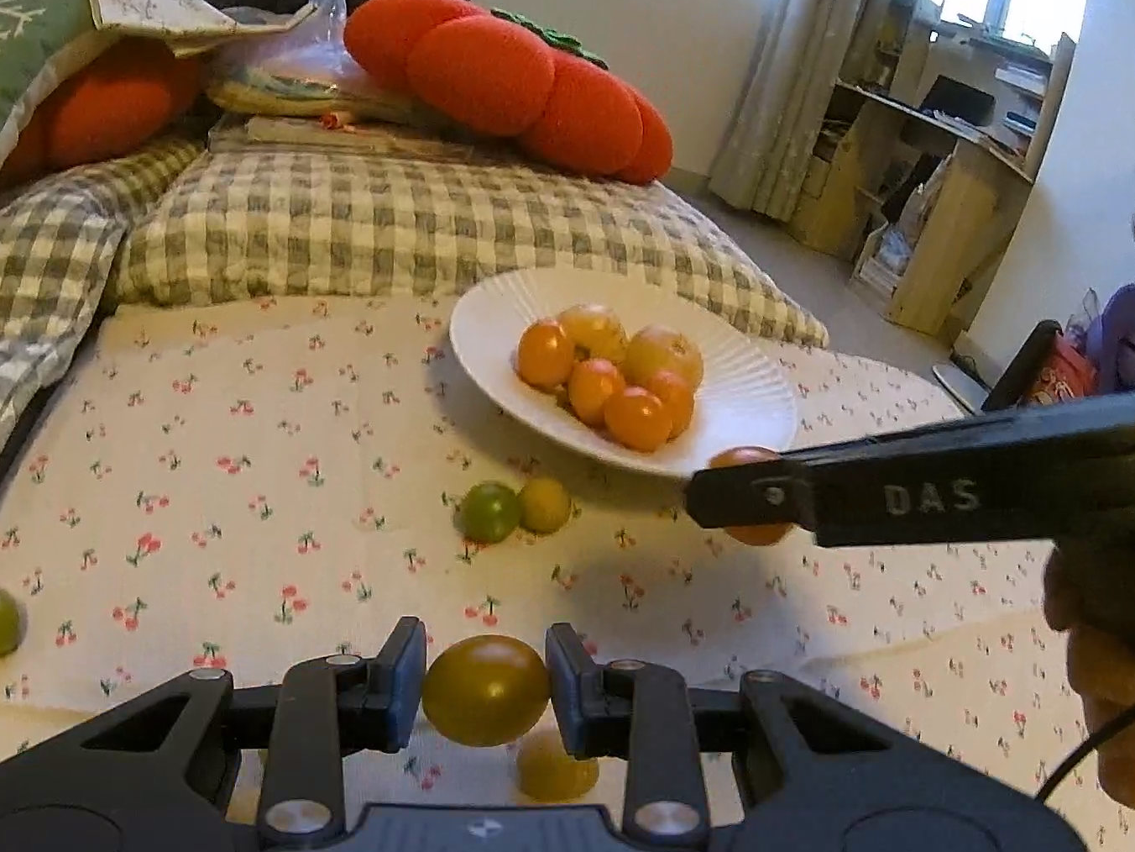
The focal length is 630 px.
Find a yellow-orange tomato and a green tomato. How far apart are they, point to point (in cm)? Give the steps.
Yellow-orange tomato: at (635, 414), depth ≈ 31.1 cm
Green tomato: at (491, 512), depth ≈ 28.3 cm
Gap across the image ≈ 8.8 cm
Depth gap = 31.1 - 28.3 = 2.8 cm
Distance = sqrt(gap across the image^2 + depth gap^2) = sqrt(8.8^2 + 2.8^2) = 9.2 cm
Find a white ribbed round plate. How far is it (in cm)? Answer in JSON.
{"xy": [743, 403], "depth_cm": 36.5}
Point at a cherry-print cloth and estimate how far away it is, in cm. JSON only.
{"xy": [239, 486], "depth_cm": 29.2}
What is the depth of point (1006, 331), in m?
1.44
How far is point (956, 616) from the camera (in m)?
0.31
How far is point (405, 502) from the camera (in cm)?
30.2
